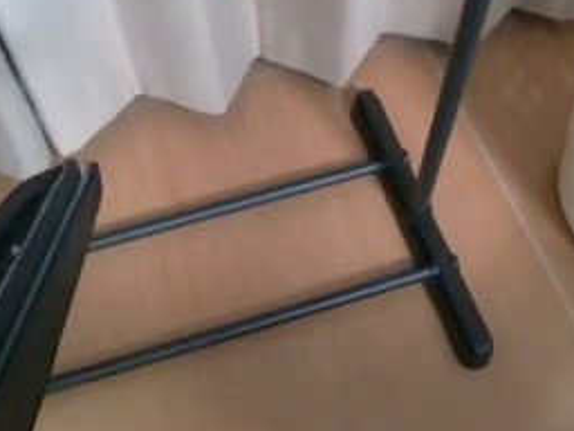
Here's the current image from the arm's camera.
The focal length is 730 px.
Q1. Compute the depth of point x=202, y=353 in camera coordinates. Tell me briefly.
A1. Point x=202, y=353 appears at a camera distance of 87.5 centimetres.

Q2. Give the depth of point x=250, y=396 relative to the camera. Tell me briefly.
A2. The camera is separated from point x=250, y=396 by 84.7 centimetres.

Q3. What's the camera depth reading for point x=384, y=88? Tell me briefly.
A3. The image puts point x=384, y=88 at a depth of 106.9 centimetres.

Q4. depth from camera for point x=93, y=95
Tell me briefly.
A4. The image puts point x=93, y=95 at a depth of 94.6 centimetres.

Q5. Quick check: how far is point x=202, y=353 from point x=384, y=88? Answer in a sentence.
A5. A straight line from point x=202, y=353 to point x=384, y=88 would be 46.5 centimetres long.

Q6. How far do you reckon point x=429, y=423 is from point x=393, y=337? Answer in a sentence.
A6. Measured in 3D, the distance from point x=429, y=423 to point x=393, y=337 is 10.8 centimetres.

Q7. For this image, determine the depth of point x=393, y=337. Tell me briefly.
A7. Looking through the camera, point x=393, y=337 is about 88.0 centimetres away.

Q8. How much distance separates the camera from point x=550, y=360? Answer in a sentence.
A8. From where the picture was taken, point x=550, y=360 is about 86.2 centimetres away.

